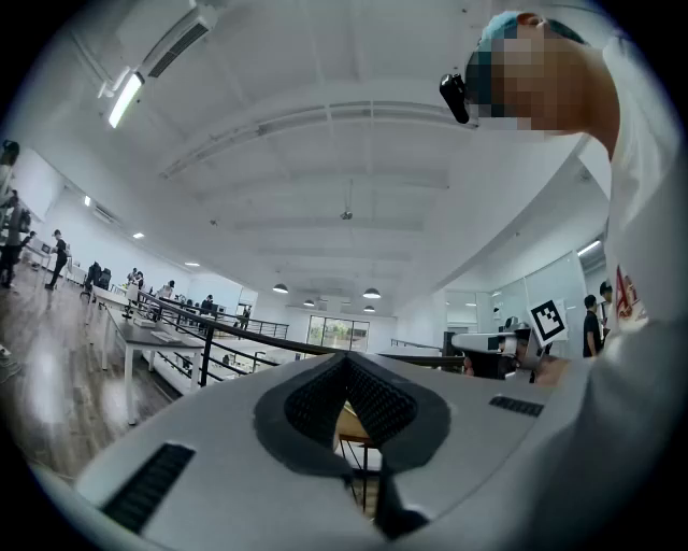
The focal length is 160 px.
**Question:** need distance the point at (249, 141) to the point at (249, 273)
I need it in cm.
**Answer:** around 471.3 centimetres

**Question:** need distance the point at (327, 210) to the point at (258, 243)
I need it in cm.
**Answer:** around 306.3 centimetres

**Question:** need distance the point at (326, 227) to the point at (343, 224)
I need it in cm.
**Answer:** around 44.3 centimetres

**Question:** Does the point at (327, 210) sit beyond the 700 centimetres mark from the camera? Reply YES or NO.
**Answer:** NO

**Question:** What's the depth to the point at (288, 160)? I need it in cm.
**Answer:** around 239.0 centimetres

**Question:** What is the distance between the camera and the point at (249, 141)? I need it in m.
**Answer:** around 1.765 metres

